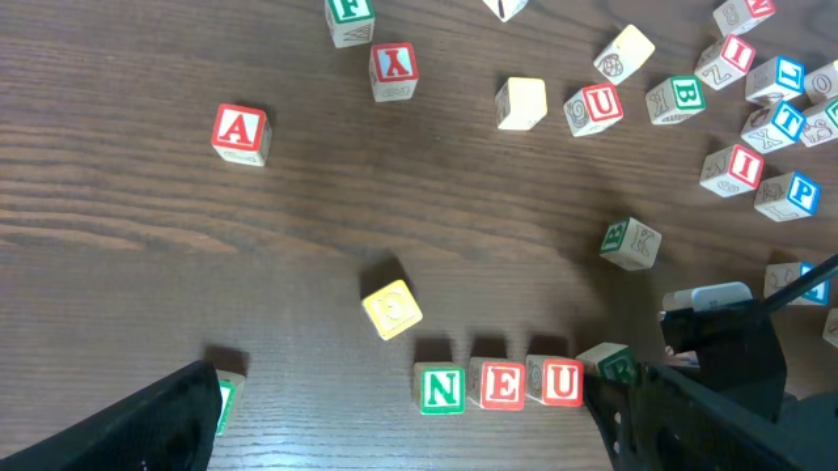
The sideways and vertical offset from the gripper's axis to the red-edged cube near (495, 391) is 49 millimetres to the right and 146 millimetres down.
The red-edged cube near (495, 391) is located 207 millimetres from the end effector's fingertips.
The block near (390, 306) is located 185 millimetres from the end effector's fingertips.
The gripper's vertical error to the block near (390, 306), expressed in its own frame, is 92 millimetres down.
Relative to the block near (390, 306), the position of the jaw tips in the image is lower.
